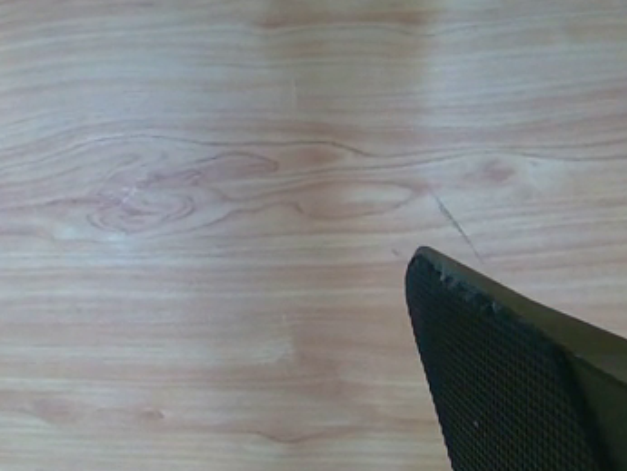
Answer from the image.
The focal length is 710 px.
Prompt: From this vantage point, how far off is point (600, 69)?
Response: about 25.0 cm

Prompt: What's the spatial distance between point (479, 140) and point (564, 229)?
Response: about 4.7 cm

Prompt: i need the depth for point (620, 118)
Response: about 25.7 cm

Prompt: How far into the scene is point (564, 229), counting from the camera?
Response: about 27.4 cm

Prompt: Compute the depth of point (89, 37) in camera coordinates.
Response: about 25.1 cm

